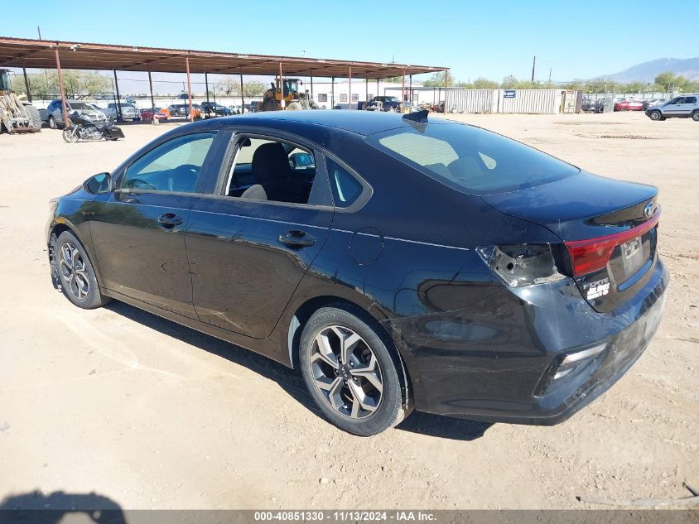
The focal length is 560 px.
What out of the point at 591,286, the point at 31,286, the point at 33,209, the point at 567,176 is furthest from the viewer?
the point at 33,209

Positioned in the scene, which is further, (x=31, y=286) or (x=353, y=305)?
(x=31, y=286)

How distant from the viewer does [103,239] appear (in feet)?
14.4

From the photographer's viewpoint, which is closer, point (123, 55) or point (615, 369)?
point (615, 369)

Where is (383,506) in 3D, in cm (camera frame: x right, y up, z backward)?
(16, -113, -257)

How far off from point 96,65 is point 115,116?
588 centimetres

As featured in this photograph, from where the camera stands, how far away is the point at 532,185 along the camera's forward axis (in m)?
2.96

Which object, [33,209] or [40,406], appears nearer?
[40,406]

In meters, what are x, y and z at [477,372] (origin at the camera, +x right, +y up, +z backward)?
(0.58, -0.50, -2.51)

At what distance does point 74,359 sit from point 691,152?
716 inches

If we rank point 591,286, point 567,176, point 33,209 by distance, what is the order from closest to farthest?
point 591,286
point 567,176
point 33,209

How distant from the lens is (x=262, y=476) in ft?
9.16

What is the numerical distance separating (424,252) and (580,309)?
0.72 metres

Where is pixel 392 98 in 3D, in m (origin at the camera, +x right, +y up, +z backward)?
(4.13, 15.50, -52.85)

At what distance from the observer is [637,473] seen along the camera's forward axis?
2702 millimetres

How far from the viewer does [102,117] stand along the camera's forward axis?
3004 centimetres

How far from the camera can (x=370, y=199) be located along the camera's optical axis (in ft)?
9.34

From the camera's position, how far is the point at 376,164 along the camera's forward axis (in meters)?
2.91

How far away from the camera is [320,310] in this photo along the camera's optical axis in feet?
9.86

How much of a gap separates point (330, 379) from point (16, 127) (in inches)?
1129

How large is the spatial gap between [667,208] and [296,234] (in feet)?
24.5

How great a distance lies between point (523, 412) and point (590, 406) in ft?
3.35

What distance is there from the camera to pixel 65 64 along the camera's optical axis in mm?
37235
